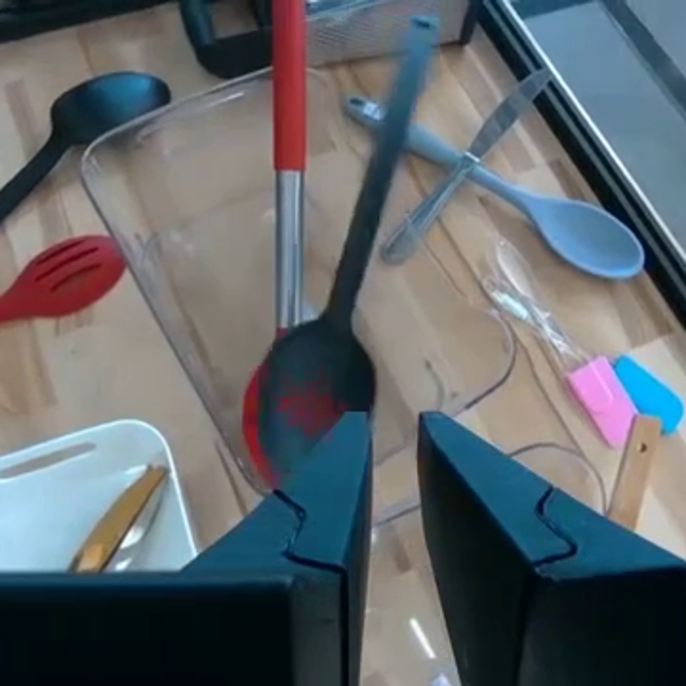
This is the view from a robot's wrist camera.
Q: Is the grey spoon at (587, 237) within the 90 cm mark from the gripper's fingertips when measured in a straight line? (yes/no)
A: Yes.
Q: Express, in the camera's frame, the shift needed to bring the grey spoon at (587, 237) to the location of the red utensil at (71, 275): left/right, up/down, forward/back.
A: 38.4 cm to the left, 3.4 cm down, 4.3 cm back.
